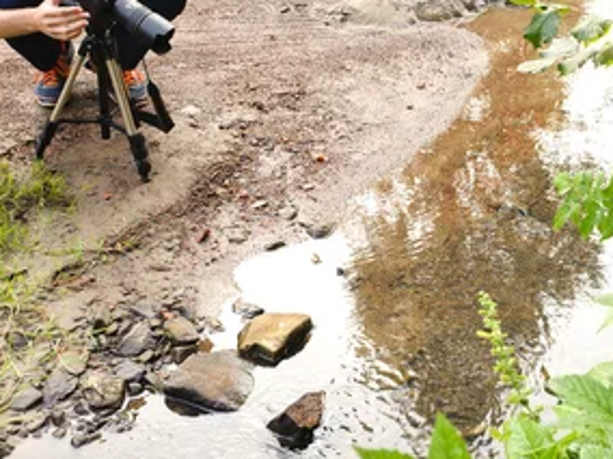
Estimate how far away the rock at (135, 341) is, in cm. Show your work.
Endpoints: (148, 321), (118, 355)
True size: about 14.4 cm
Size in the image = sqrt((148 - 118)^2 + (355 - 321)^2) = 45 px
Focal length: about 960 px
Distance = focal length * true size / size in the image = 960 * 14.4 / 45 = 307.2 cm
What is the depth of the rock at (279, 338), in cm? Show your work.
Endpoints: (237, 338), (309, 338)
True size: about 21.9 cm
Size in the image = 309 - 237 = 72 px
Distance = focal length * true size / size in the image = 960 * 21.9 / 72 = 292.0 cm
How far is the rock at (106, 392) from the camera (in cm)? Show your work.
Endpoints: (82, 391), (126, 391)
True size: about 12.9 cm
Size in the image = 126 - 82 = 44 px
Distance = focal length * true size / size in the image = 960 * 12.9 / 44 = 281.5 cm
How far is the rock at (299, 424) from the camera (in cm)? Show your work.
Endpoints: (273, 435), (325, 393)
True size: about 18.3 cm
Size in the image = sqrt((325 - 273)^2 + (435 - 393)^2) = 67 px
Distance = focal length * true size / size in the image = 960 * 18.3 / 67 = 262.2 cm
